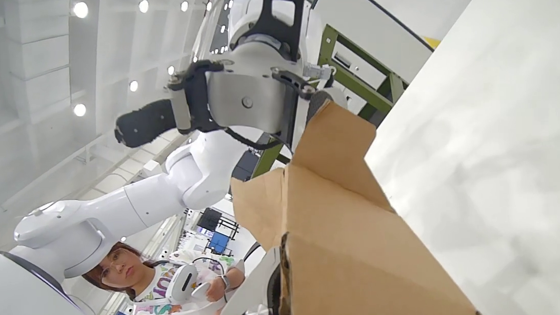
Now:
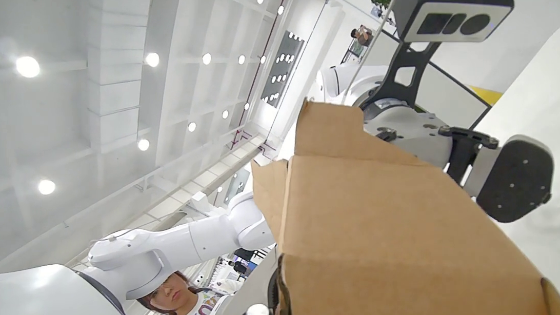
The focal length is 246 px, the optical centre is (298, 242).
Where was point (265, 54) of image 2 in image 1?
[211, 0]
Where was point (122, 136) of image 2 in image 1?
[54, 101]
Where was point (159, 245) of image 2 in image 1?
[95, 214]
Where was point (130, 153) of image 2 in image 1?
[64, 120]
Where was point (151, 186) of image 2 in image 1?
[95, 157]
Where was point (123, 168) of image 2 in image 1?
[59, 138]
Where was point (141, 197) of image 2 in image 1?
[85, 171]
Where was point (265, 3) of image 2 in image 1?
out of view
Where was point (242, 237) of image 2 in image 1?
[187, 197]
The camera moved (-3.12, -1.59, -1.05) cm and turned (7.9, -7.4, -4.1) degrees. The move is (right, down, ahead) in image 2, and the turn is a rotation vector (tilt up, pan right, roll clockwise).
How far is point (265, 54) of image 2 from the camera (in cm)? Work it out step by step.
Match in image 1: (211, 0)
Lens distortion: too large to triangulate
Depth ~ 605.3 cm
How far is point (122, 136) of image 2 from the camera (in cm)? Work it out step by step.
Match in image 1: (54, 101)
Lens distortion: too large to triangulate
Depth ~ 427.0 cm
